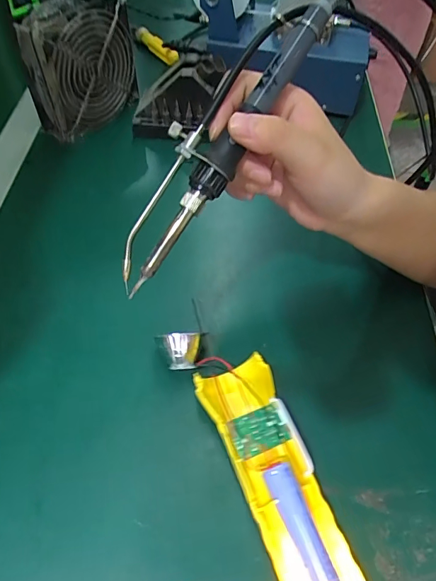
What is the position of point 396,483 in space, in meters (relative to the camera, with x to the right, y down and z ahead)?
(0.117, 0.126, 0.289)

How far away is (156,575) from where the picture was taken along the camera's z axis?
0.858 feet

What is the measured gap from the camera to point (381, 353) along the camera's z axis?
1.133ft

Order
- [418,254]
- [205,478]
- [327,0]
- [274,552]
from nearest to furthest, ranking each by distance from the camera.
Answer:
[327,0]
[274,552]
[205,478]
[418,254]

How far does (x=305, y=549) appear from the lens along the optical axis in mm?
244

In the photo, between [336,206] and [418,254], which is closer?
[336,206]

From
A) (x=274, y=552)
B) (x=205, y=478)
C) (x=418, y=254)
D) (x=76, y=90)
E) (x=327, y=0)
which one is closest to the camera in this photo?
(x=327, y=0)

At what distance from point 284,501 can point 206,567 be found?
0.064 m

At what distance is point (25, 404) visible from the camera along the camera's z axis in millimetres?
317

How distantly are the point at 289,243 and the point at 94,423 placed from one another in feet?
0.743

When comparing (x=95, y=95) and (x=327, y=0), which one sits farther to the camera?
(x=95, y=95)

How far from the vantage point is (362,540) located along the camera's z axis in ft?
0.890

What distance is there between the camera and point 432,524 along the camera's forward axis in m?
0.276

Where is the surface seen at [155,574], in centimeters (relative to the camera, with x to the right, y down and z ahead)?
(-3.7, 16.7, 26.2)

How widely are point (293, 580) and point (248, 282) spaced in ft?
0.714

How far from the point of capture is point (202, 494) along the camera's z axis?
28.7 centimetres

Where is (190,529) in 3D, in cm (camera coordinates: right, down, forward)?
(-1.7, 14.8, 27.6)

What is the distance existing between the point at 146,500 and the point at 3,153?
15.01 inches

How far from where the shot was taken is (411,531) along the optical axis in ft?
0.901

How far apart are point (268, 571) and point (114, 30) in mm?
493

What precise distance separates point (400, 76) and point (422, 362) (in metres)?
1.013

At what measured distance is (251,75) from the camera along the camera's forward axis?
0.798ft

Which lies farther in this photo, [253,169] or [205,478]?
[205,478]
